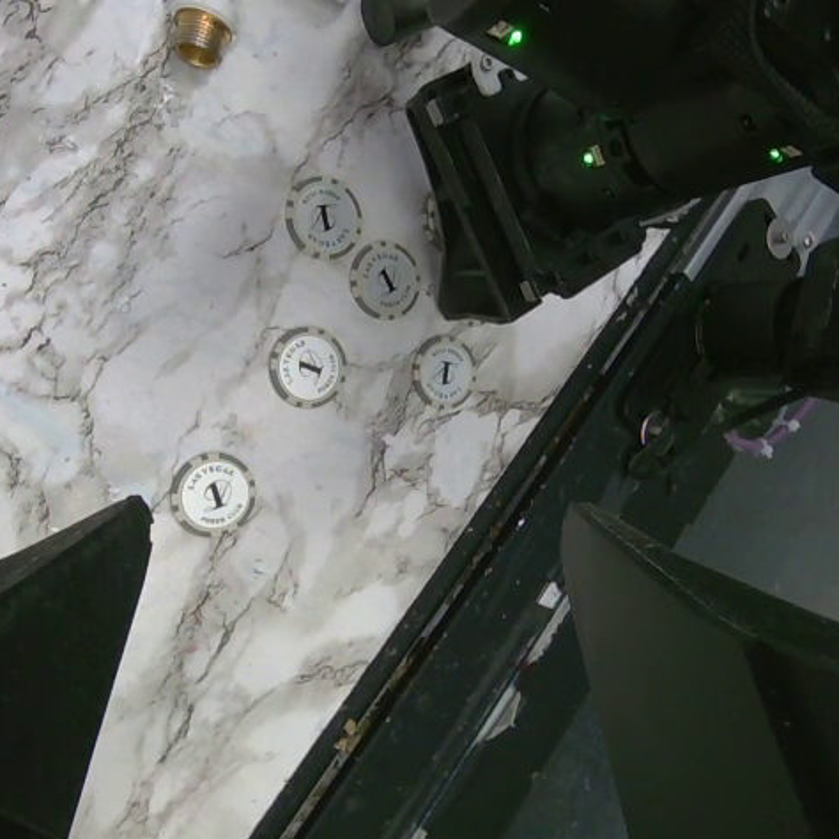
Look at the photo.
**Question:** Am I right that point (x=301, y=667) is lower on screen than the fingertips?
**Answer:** Yes.

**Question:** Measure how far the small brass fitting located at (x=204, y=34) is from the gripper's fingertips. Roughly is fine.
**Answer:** The straight-line distance between the gripper tips and the small brass fitting located at (x=204, y=34) is 241 mm.

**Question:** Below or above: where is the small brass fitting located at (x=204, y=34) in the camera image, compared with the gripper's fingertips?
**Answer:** In the camera image, the small brass fitting located at (x=204, y=34) is above the gripper's fingertips.

